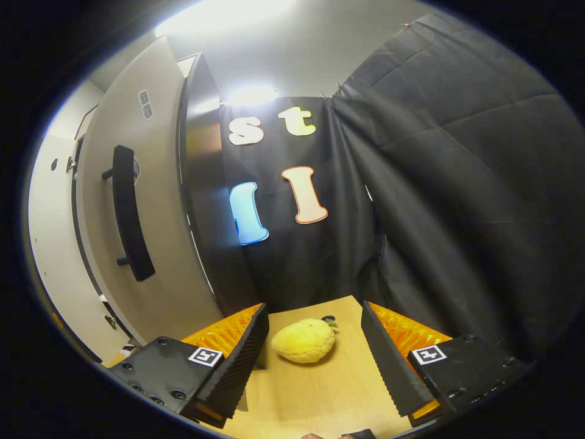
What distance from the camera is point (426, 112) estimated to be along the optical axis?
45.7 cm

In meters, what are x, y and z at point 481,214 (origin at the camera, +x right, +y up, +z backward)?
(0.537, 0.023, -0.359)

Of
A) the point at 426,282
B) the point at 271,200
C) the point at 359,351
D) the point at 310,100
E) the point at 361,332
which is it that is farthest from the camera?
the point at 310,100

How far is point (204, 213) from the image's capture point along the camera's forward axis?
403mm

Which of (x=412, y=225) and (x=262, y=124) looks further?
(x=262, y=124)

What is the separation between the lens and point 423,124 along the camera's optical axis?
49.1 cm

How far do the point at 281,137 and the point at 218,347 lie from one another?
1085 mm

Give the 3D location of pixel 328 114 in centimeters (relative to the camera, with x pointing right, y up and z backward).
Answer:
(21.0, 77.2, -108.0)

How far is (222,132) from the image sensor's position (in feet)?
3.05

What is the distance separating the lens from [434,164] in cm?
50.3

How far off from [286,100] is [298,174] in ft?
2.18

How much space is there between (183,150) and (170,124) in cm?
7.5

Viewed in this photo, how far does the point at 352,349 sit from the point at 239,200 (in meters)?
0.79

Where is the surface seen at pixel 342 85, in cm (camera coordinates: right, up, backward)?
(27.7, 94.7, -90.7)

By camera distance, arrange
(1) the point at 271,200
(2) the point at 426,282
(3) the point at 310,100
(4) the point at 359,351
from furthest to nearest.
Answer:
(3) the point at 310,100, (1) the point at 271,200, (2) the point at 426,282, (4) the point at 359,351

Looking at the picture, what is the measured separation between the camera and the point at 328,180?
979 mm

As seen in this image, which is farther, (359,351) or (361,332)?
(361,332)

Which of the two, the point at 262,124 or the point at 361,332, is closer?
the point at 361,332

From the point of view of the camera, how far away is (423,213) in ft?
2.00

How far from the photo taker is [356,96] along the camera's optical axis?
818 millimetres

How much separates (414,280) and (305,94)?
1.55m

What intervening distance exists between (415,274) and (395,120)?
2.484 ft

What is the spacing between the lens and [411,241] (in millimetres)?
670
